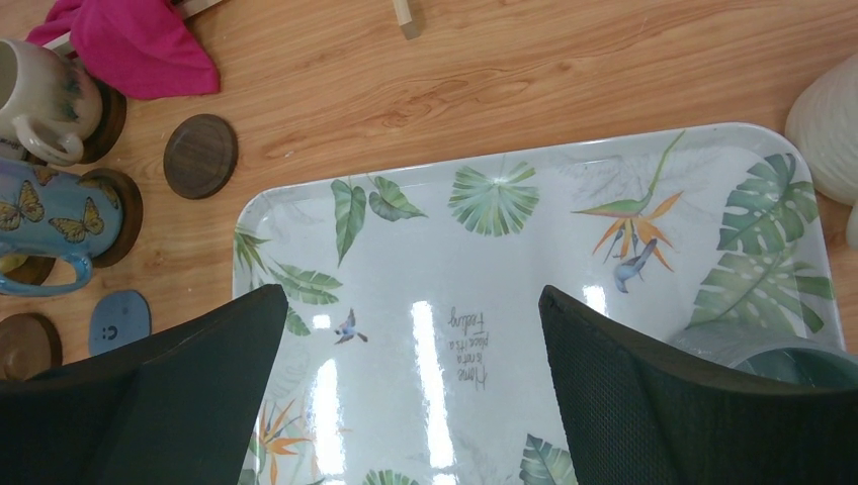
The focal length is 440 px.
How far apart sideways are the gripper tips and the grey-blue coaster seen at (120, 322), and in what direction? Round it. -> left: 0.31m
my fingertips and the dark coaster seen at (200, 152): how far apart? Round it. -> 0.38m
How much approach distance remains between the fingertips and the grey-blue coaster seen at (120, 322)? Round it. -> 0.14m
